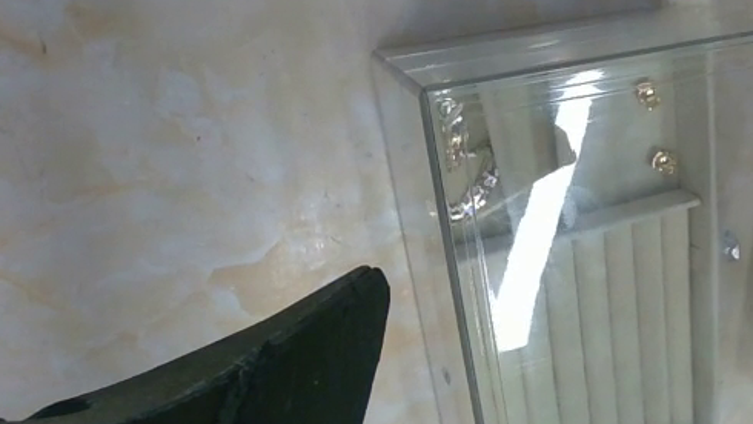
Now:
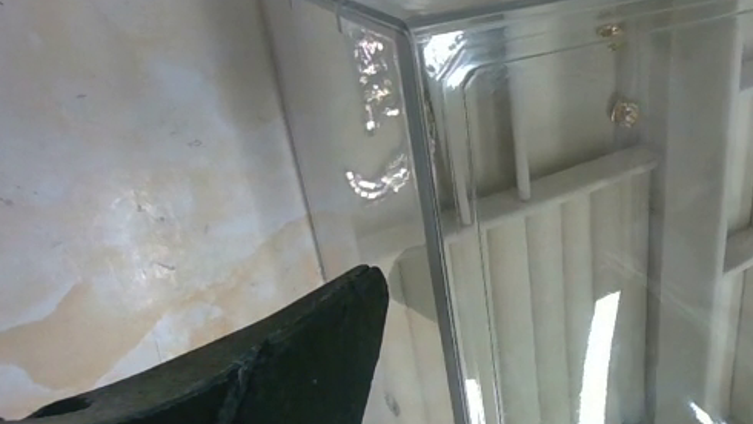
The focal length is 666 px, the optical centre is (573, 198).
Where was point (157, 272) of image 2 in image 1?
[329, 243]
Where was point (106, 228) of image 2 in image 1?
[304, 205]
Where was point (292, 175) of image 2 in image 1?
[429, 187]
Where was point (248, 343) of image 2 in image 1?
on the gripper
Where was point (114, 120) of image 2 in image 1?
[321, 132]
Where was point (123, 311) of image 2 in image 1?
[303, 267]
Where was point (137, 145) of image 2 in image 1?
[332, 151]
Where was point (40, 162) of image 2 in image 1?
[274, 154]
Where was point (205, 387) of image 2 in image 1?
on the gripper
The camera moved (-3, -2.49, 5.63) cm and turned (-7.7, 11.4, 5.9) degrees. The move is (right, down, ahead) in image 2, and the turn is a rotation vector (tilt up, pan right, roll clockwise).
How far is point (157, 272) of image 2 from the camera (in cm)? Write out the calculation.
In image 1: (329, 243)
Lens distortion: small
Without the rotation = (329, 243) rotated by (7.7, -11.4, -5.9) degrees = (168, 188)
Shift in y = 188 - 272 = -84 px
Pixels from centre = 188 - 198 = -10 px
Depth = (focal length × move down - pixels from centre × move ahead) / shift = (666 × (-2.49) - (-10) × 5.63) / (-84) = (-1658.34 - (-56.3)) / (-84) = -1602.04 / (-84) = 19.1 cm
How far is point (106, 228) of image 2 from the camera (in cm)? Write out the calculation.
In image 1: (304, 205)
Lens distortion: small
Without the rotation = (304, 205) rotated by (7.7, -11.4, -5.9) degrees = (130, 149)
Shift in y = 149 - 228 = -79 px
Pixels from centre = 149 - 198 = -49 px
Depth = (focal length × move down - pixels from centre × move ahead) / shift = (666 × (-2.49) - (-49) × 5.63) / (-79) = (-1658.34 - (-275.87)) / (-79) = -1382.47 / (-79) = 17.5 cm
